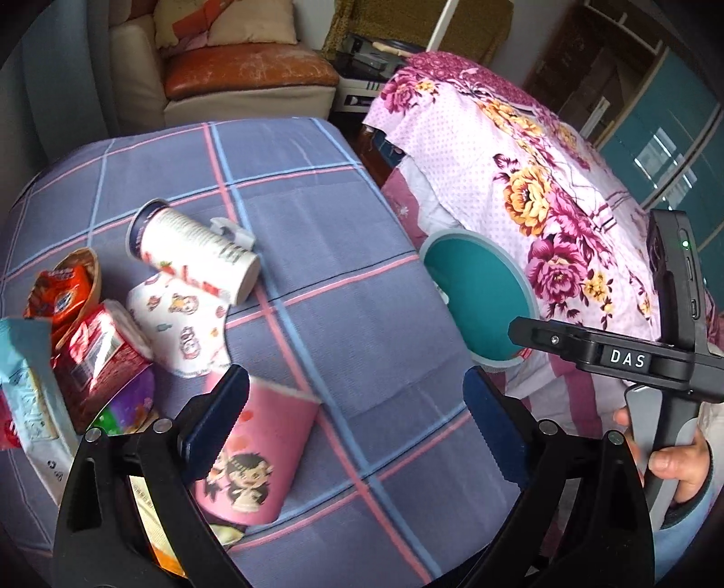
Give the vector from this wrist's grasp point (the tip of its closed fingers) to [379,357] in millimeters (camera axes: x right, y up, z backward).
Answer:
(21, -17, -95)

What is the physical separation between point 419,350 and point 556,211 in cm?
36.2

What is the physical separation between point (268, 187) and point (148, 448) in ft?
0.923

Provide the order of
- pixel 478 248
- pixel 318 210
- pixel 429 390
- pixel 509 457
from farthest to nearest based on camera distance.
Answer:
pixel 478 248, pixel 318 210, pixel 429 390, pixel 509 457

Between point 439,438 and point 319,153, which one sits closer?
point 439,438

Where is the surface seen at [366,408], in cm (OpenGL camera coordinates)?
(0.9, -8.8, -20.2)

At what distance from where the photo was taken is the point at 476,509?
0.177 meters

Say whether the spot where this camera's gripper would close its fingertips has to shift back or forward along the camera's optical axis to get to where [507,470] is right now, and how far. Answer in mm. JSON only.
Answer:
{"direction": "back", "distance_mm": 66}

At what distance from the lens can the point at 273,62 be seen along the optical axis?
0.708m

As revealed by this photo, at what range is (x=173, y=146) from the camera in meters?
0.281

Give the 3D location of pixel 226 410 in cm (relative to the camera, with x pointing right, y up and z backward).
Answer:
(-4.5, -4.1, -8.4)

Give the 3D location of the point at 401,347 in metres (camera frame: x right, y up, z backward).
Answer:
(0.041, -0.046, -0.235)

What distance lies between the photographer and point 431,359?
0.237m

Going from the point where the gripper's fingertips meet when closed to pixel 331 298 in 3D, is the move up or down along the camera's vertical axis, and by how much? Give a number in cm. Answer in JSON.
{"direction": "up", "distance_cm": 3.1}

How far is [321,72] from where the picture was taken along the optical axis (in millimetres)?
767

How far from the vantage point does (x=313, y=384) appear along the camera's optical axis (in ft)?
0.656

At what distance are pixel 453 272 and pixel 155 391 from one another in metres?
0.498

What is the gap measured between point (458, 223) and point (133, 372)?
0.571 m

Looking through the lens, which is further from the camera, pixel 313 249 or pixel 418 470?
pixel 313 249

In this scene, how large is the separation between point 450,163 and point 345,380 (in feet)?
1.588

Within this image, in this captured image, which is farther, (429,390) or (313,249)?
(313,249)

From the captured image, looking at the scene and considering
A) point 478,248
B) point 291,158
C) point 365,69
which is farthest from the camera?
point 365,69

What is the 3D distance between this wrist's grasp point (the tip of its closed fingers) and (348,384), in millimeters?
84

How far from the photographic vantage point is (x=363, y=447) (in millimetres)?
187

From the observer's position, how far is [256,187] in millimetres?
277

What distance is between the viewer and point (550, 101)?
6.622 ft

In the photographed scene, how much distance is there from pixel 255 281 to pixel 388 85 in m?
0.659
